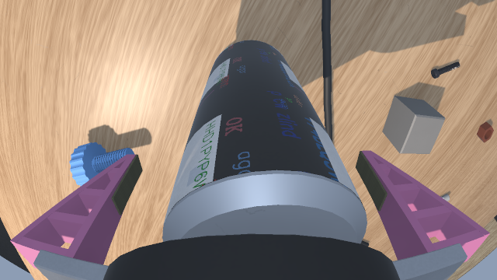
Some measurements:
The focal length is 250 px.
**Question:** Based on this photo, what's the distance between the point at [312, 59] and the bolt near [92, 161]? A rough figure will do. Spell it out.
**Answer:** seven inches

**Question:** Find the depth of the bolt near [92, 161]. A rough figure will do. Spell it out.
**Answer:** seven inches

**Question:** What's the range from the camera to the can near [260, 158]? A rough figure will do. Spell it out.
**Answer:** two inches

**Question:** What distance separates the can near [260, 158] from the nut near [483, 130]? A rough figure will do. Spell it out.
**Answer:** eleven inches

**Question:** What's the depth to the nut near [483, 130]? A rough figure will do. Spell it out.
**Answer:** seven inches

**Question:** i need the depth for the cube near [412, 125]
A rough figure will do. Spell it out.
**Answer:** six inches

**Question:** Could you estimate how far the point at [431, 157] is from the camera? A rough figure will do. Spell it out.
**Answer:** eight inches

